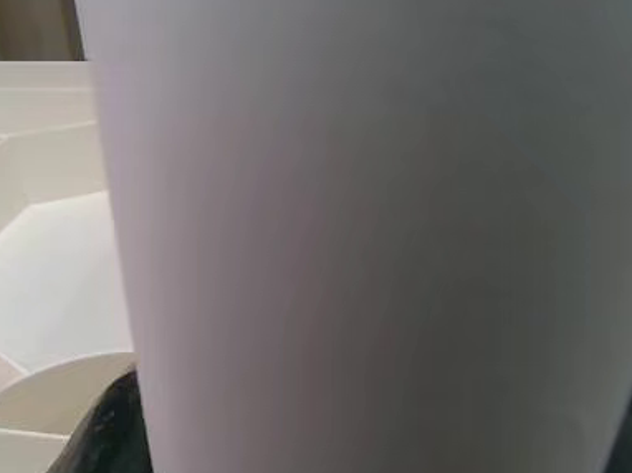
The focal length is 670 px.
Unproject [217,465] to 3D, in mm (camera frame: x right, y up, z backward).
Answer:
(-8, -19, -53)

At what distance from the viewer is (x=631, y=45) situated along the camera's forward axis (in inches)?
1.81

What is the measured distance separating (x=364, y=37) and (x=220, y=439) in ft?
0.105

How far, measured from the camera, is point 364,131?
0.046m

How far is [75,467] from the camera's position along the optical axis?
60mm

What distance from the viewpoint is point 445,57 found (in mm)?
43

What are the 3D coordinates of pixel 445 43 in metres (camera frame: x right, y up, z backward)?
(0.008, 0.012, -0.043)

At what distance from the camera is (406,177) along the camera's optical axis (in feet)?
0.152

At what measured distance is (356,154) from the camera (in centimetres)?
4.6

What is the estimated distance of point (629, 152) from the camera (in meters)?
0.049

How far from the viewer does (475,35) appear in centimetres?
4.3

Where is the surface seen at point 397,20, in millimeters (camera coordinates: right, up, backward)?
(5, 13, -43)

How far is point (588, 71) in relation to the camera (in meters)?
0.046
